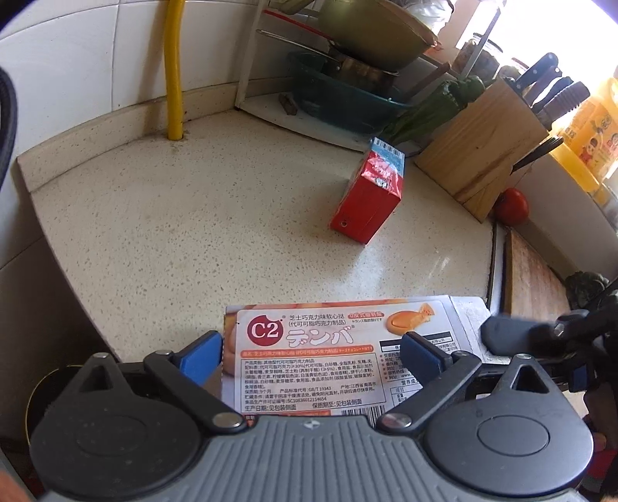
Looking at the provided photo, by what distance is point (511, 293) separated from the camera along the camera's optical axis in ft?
0.913

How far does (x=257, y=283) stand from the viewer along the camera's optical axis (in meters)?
0.211

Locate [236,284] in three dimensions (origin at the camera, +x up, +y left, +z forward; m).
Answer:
(-0.013, 0.053, 0.206)

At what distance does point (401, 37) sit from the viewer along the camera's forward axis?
0.920 feet

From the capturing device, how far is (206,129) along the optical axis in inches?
12.59

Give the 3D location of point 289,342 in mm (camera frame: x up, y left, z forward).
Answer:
(-38, 10, 141)

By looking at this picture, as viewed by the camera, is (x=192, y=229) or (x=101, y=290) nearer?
(x=101, y=290)

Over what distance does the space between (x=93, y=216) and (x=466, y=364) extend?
0.273 metres

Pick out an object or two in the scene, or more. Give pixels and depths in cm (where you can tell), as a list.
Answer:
- wooden knife block (483, 155): 35.1 cm
- yellow pipe (174, 77): 23.8 cm
- dark round vessel (42, 389)
- tomato (512, 205): 39.2 cm
- green basin (347, 100): 34.7 cm
- wooden cutting board (528, 270): 32.9 cm

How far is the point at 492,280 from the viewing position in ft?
1.014

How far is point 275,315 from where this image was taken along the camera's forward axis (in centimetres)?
15.0

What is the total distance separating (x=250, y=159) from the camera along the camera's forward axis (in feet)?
1.001

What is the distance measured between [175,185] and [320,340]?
0.660ft

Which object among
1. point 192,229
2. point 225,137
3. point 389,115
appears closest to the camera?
point 192,229

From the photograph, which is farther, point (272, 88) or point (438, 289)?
point (272, 88)

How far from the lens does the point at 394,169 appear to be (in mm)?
258

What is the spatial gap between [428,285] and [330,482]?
0.257 m

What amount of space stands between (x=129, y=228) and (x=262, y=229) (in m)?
0.114
